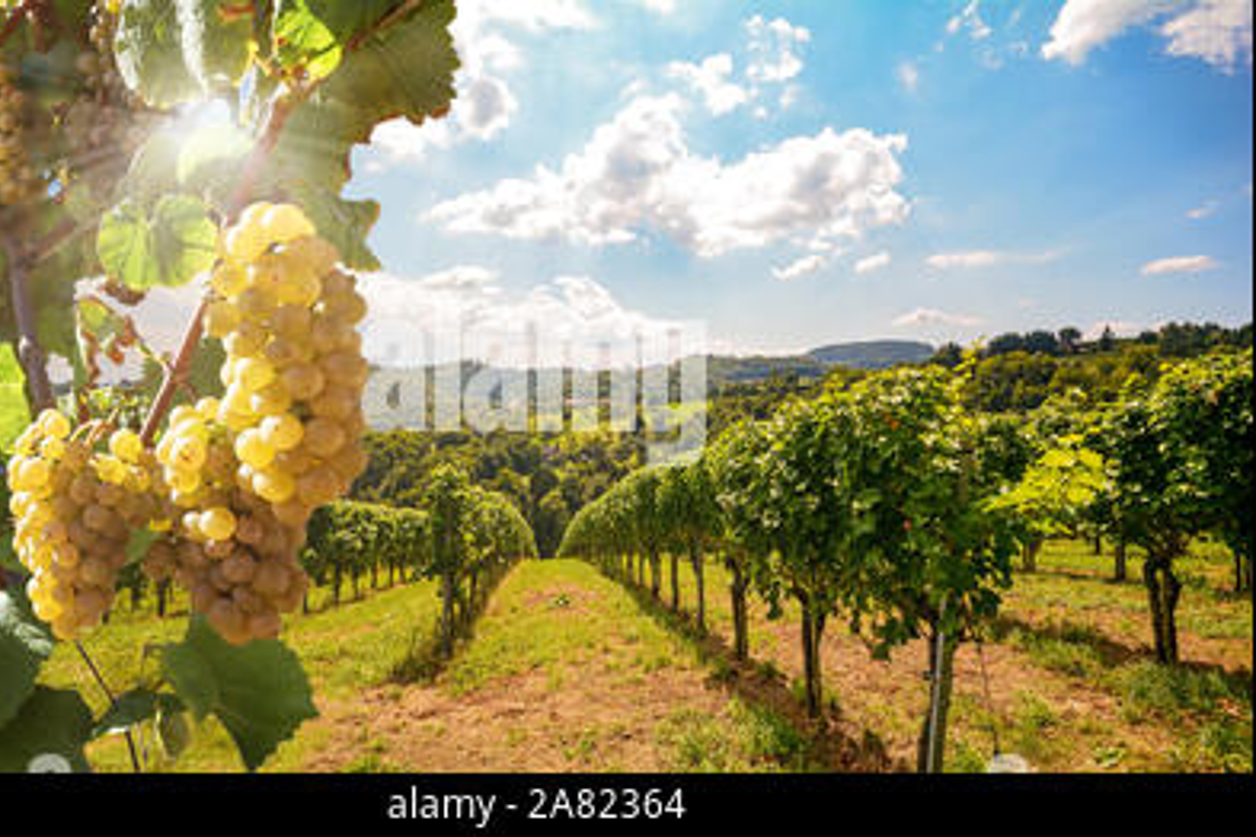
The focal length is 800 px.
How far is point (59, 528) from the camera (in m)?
0.332
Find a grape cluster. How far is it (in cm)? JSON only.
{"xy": [225, 531], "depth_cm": 30.5}
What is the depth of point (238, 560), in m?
0.312
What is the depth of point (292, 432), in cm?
28.8
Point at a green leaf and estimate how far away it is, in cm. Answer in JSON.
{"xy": [241, 688], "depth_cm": 45.5}
